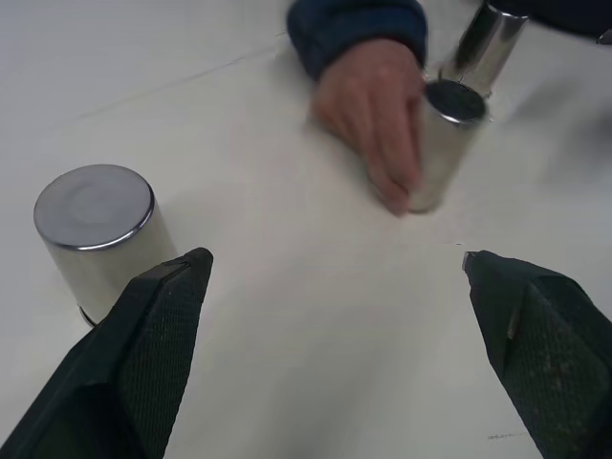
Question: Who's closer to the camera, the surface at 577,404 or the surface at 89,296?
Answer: The surface at 577,404.

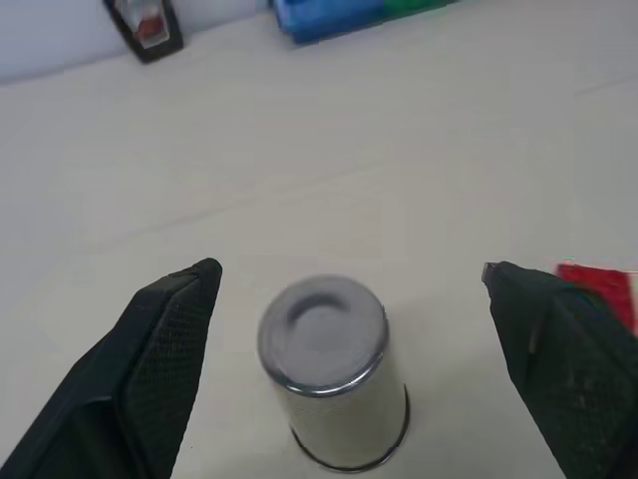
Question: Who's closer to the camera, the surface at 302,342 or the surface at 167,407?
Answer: The surface at 167,407.

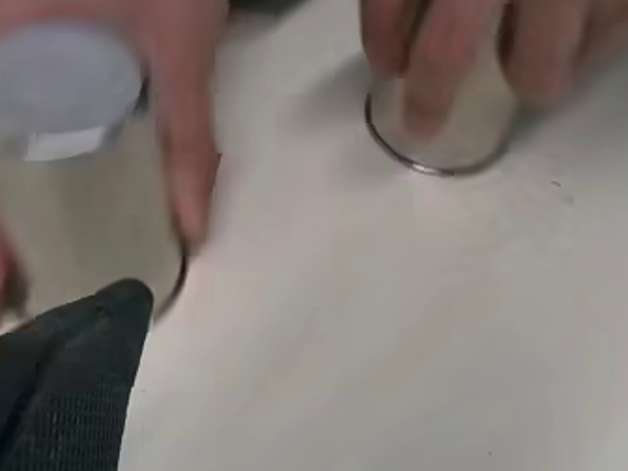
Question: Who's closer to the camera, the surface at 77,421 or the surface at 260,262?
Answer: The surface at 77,421.

